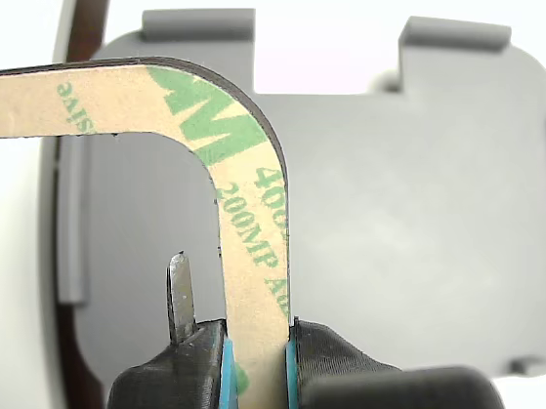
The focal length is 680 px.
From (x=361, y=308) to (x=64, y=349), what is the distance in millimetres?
164

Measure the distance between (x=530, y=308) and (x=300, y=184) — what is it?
0.407ft

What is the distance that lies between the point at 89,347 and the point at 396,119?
0.588 ft

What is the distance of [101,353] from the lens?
0.957ft

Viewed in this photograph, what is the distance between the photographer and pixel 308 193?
31.0cm

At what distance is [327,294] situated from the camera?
0.300 m

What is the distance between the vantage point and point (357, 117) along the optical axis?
0.316 meters

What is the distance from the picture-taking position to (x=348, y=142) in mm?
314

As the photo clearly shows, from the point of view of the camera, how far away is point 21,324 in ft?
1.146

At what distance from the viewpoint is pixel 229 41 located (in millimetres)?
327

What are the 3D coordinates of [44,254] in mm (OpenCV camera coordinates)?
(-127, 27, 353)

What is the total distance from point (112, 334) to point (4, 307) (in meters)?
0.101

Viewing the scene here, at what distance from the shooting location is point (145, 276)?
296 mm

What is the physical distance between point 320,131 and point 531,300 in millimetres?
129

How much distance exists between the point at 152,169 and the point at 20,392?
158 mm

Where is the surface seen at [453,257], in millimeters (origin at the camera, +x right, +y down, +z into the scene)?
(83, 24, 301)

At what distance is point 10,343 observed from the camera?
0.349 meters

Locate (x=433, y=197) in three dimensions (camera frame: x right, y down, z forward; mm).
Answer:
(74, -3, 307)
